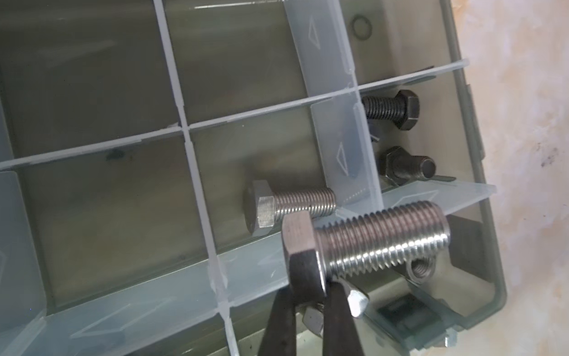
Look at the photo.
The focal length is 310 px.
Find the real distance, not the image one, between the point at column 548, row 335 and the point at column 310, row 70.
Going straight from the point at column 548, row 335 to the point at column 310, row 70 covers 295 millimeters.
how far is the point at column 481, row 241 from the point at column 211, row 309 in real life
A string stretched from the point at column 211, row 309 to the point at column 481, row 241 would measure 155 millimeters.
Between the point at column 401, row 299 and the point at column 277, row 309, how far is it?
From the point at column 277, row 309 to the point at column 401, row 299 it is 134 millimeters.
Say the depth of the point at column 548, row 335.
Along the camera's viewing axis, the point at column 548, row 335 is 264 millimeters out.
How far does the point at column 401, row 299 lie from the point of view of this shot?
The range from the camera to the point at column 401, row 299 is 194 millimeters.
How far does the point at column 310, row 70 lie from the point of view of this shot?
The camera's distance to the point at column 310, row 70 comes out to 165 millimeters.
